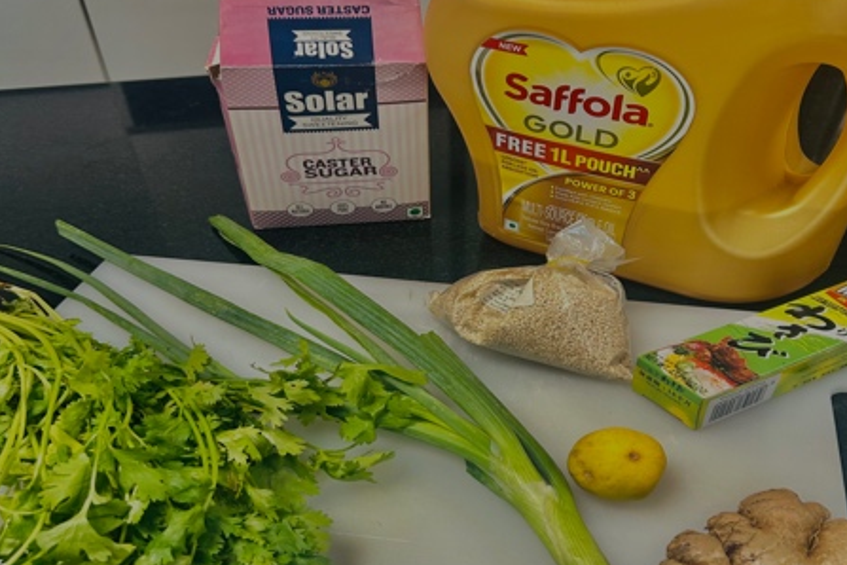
**How far away from the viewer does the lemon sit?**
approximately 0.473 m

**How far from the spot at [753, 531] is the pink and white box @ [326, 107]?**
approximately 0.311 m

**Please compare the pink and white box @ [326, 107] and the spot at [753, 531] and say which is nearer to the camera.**
the spot at [753, 531]

**which is deeper the spot at [664, 232] or the spot at [542, 562]**
the spot at [664, 232]

**Depth to the green and yellow carton @ [777, 351], please.**
approximately 0.520 m

**If I drew a straight line from the spot at [542, 562] to the green and yellow carton @ [777, 351], how long would it be?**
approximately 0.157 m

**distance from the lemon @ [616, 463] to the spot at [719, 421]?**
approximately 0.076 m

